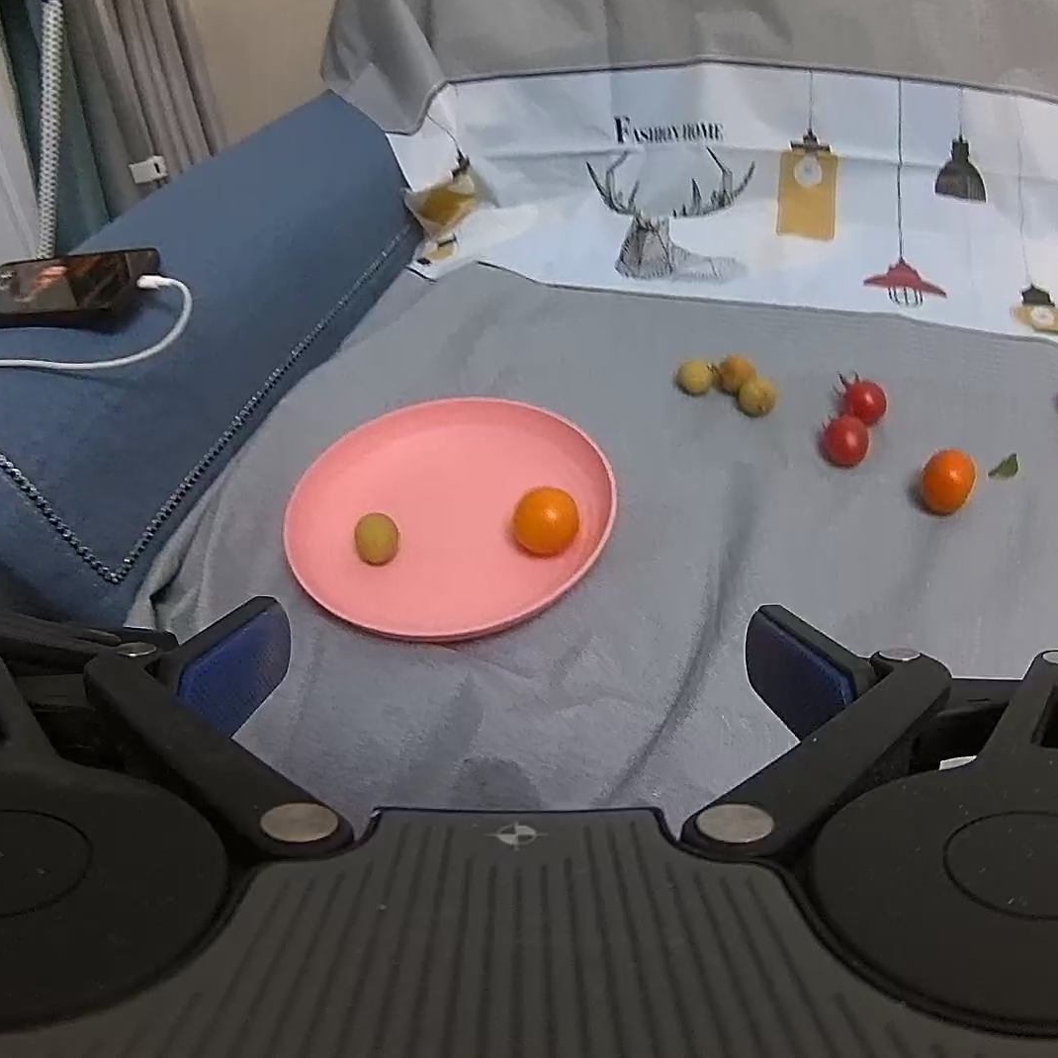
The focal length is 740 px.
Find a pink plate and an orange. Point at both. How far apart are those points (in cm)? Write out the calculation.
Pink plate: at (339, 604), depth ≈ 40.0 cm
Orange: at (547, 522), depth ≈ 40.9 cm
Gap across the image ≈ 12.5 cm
Depth gap = 40.9 - 40.0 = 0.9 cm
Straight-line distance = √(gap across the image² + depth gap²) = √(12.5² + 0.9²) = 12.5 cm
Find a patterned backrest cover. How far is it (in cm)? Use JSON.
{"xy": [873, 209], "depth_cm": 67.3}
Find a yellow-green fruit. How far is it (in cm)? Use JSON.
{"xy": [376, 537], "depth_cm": 42.7}
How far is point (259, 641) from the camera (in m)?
0.12
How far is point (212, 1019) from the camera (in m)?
0.03
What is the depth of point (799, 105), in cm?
65.9
